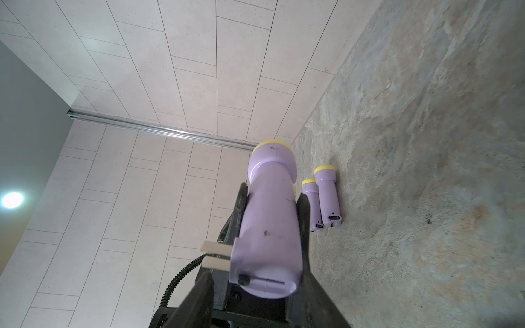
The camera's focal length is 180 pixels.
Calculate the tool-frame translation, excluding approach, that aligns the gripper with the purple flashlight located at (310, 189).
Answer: Move 14.1 centimetres right and 15.6 centimetres down.
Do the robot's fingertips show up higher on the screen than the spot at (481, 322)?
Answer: Yes.
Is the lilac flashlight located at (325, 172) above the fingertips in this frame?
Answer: Yes.
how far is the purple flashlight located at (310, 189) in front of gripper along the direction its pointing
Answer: 34.3 centimetres in the pointing direction.
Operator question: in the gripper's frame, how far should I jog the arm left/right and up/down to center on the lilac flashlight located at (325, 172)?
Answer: It's 15.8 centimetres right and 9.6 centimetres down.
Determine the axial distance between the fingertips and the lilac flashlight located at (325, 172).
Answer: The lilac flashlight located at (325, 172): 31.3 centimetres.
